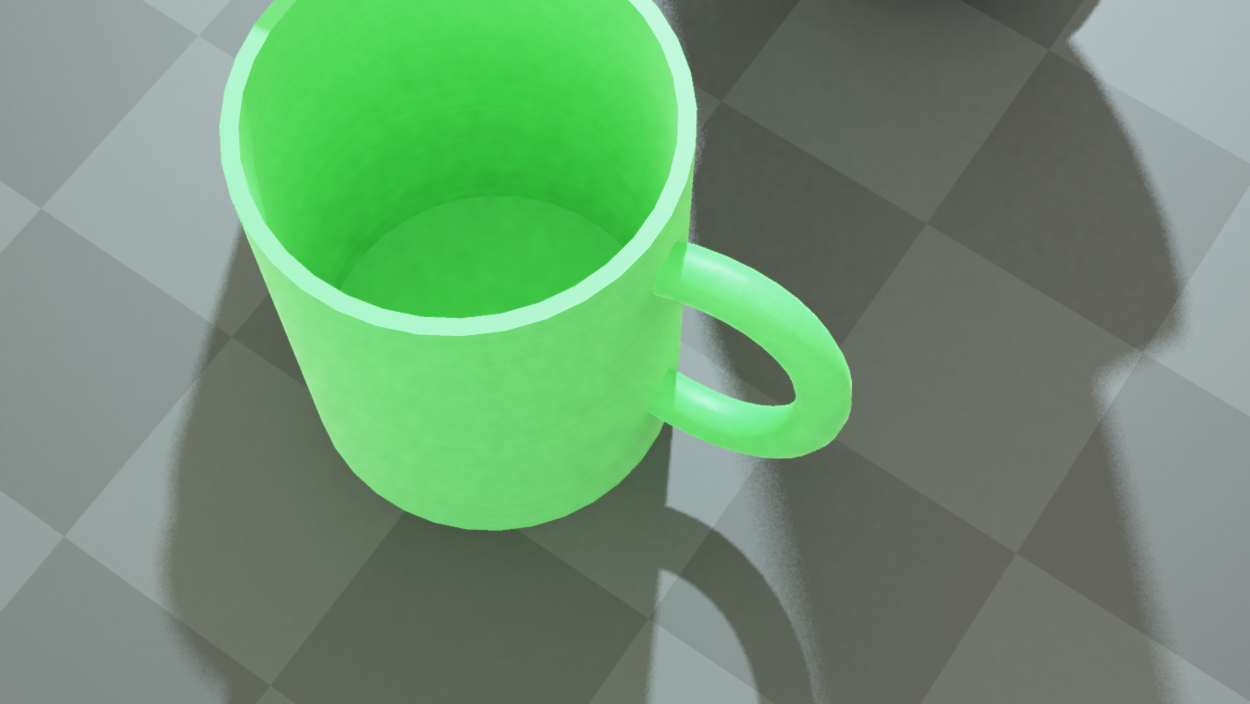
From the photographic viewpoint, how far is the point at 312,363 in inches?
13.16

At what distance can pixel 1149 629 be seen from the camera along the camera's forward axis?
0.38 meters

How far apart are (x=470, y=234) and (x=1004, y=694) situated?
147 mm

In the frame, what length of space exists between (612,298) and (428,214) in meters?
0.12

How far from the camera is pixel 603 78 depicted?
0.35 m

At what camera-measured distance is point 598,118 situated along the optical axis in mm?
364

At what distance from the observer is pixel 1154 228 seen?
0.41m

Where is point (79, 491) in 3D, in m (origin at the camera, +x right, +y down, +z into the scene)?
(-0.112, 0.029, 0.388)

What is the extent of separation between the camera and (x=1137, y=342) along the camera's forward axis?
1.319 ft

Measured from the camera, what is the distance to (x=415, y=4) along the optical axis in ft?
1.11

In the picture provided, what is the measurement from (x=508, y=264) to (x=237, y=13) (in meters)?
0.09

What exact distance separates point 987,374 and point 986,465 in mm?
20

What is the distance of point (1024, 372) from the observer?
0.40 metres

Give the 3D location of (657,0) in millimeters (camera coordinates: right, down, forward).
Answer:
(8, -81, 435)

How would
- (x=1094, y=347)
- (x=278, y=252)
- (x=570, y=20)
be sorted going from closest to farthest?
(x=278, y=252) < (x=570, y=20) < (x=1094, y=347)

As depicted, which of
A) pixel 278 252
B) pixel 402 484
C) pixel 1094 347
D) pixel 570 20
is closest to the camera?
pixel 278 252

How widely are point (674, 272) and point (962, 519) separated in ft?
0.35

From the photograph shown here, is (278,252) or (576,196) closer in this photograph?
(278,252)

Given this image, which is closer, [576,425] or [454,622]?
[576,425]

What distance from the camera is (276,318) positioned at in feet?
1.32

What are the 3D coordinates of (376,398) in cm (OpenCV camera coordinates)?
(-4.3, 0.8, 32.7)

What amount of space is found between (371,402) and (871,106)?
0.496ft

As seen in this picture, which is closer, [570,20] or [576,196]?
[570,20]
